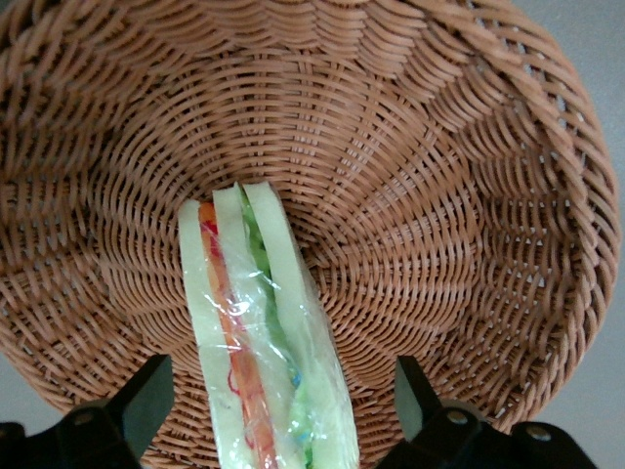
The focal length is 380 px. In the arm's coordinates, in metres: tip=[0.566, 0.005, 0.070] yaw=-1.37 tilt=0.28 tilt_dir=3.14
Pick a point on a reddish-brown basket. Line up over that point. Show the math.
Reddish-brown basket: pixel (469, 195)
Where the gripper would land: (287, 360)
Gap right in the image ≈ 0.087 m
Gap up in the image ≈ 0.056 m
Image right, in the arm's axes = (cos(yaw), sin(yaw)) = (cos(-1.37), sin(-1.37)) = (0.199, -0.980)
Image up, in the arm's axes = (-sin(yaw), cos(yaw)) = (0.980, 0.199)
Move = gap right · image right + gap up · image up = 0.087 · (0.199, -0.980) + 0.056 · (0.980, 0.199) = (0.072, -0.074) m
Target = tip + move = (0.566, 0.005) + (0.072, -0.074) = (0.638, -0.069) m
Length of the move = √(0.072² + (-0.074)²) = 0.103 m
Lined up already (within 0.02 m)? 0.103 ≥ 0.02, so no
